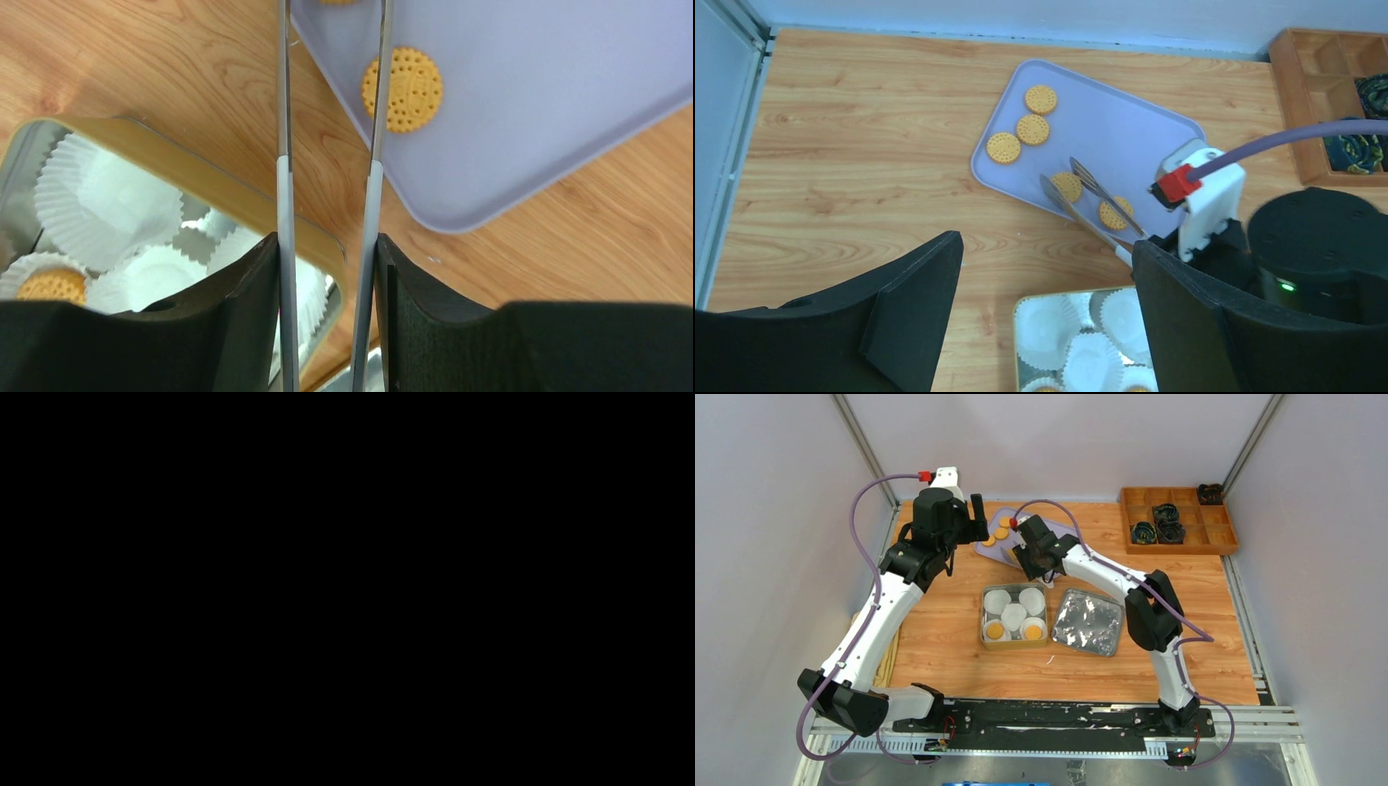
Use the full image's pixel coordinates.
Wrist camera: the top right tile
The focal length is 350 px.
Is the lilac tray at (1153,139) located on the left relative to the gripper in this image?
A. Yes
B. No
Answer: B
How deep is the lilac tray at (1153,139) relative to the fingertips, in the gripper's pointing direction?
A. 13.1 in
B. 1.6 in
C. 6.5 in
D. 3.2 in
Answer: A
